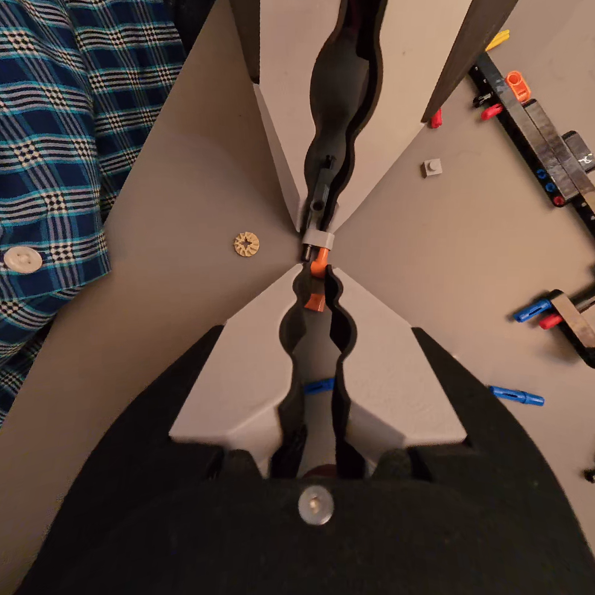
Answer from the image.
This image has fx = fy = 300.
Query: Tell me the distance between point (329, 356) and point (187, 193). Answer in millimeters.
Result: 114 millimeters
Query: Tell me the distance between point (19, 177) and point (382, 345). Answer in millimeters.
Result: 144 millimeters
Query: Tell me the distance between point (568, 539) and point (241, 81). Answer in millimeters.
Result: 211 millimeters
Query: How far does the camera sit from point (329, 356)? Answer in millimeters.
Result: 152 millimeters
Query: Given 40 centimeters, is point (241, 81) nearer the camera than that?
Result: yes
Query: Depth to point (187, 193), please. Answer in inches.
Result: 6.5 inches
